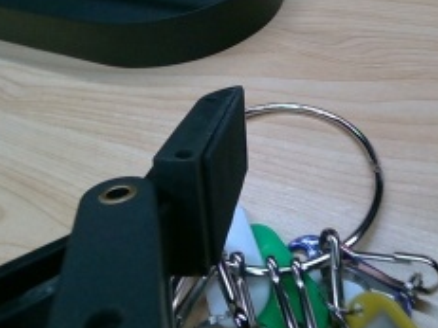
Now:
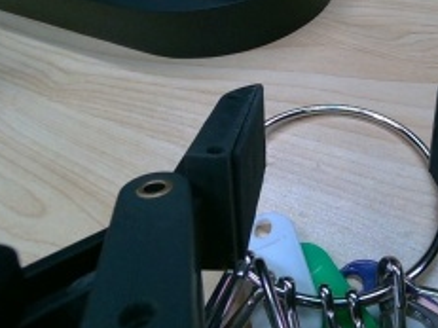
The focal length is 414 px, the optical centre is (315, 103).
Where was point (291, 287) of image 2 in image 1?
[240, 260]
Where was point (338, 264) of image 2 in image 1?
[285, 241]
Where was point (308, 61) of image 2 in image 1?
[257, 66]
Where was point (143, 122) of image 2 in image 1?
[100, 128]
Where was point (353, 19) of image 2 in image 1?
[299, 27]
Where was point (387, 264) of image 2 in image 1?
[327, 236]
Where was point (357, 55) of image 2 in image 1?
[302, 59]
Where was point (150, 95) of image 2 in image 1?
[107, 103]
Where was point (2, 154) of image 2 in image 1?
out of view
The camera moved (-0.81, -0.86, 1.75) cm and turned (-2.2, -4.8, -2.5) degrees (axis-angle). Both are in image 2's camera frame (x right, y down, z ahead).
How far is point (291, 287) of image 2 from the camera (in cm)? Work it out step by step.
Same point in image 1: (240, 260)
Lens distortion: small
Without the rotation = (240, 260) rotated by (2.2, 4.8, 2.5) degrees = (270, 238)
Disparity in y = 238 - 287 = -49 px
Pixels from centre = 238 - 103 = 135 px
Depth = (focal length * move down - pixels from centre * move ahead) / disparity = (414 * (-0.86) - 135 * 1.75) / (-49) = (-356.04 - 236.25) / (-49) = -592.29 / (-49) = 12.1 cm
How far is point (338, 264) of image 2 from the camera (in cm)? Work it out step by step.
Same point in image 1: (285, 241)
Lens distortion: small
Without the rotation = (285, 241) rotated by (2.2, 4.8, 2.5) degrees = (314, 222)
Disparity in y = 222 - 264 = -42 px
Pixels from centre = 222 - 103 = 119 px
Depth = (focal length * move down - pixels from centre * move ahead) / disparity = (414 * (-0.86) - 119 * 1.75) / (-42) = (-356.04 - 208.25) / (-42) = -564.29 / (-42) = 13.4 cm
